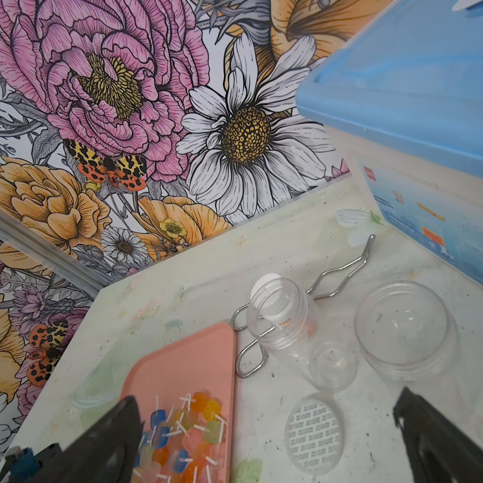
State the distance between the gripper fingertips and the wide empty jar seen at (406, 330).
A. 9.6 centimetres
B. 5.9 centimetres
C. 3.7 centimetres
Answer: A. 9.6 centimetres
